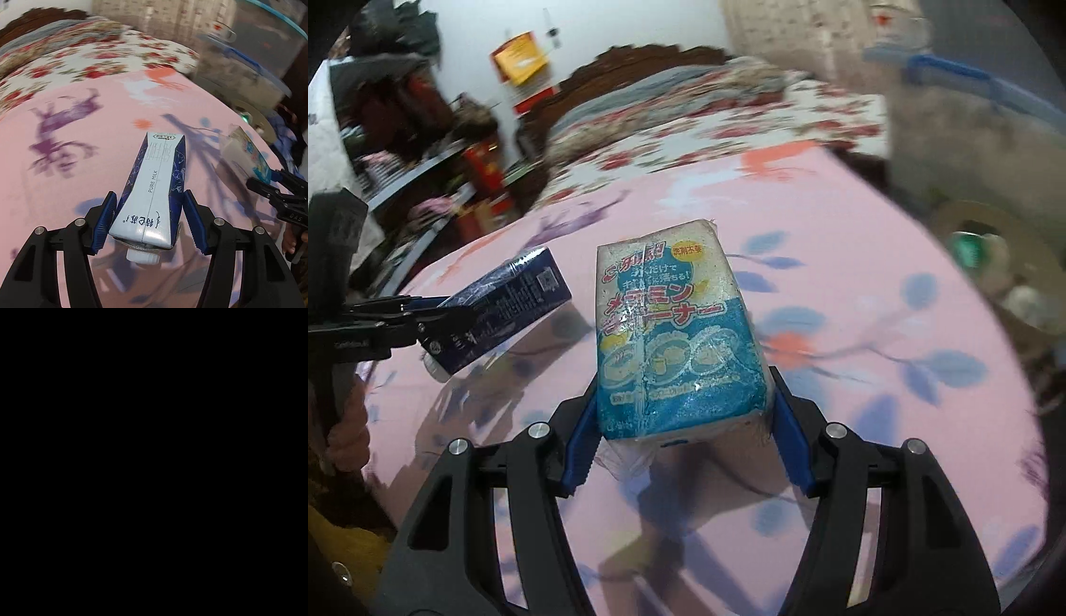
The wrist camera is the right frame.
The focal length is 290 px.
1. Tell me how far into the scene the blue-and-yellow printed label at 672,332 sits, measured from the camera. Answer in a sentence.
The blue-and-yellow printed label at 672,332 is at a depth of 4 in.
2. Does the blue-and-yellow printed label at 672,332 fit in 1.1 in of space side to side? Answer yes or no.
No.
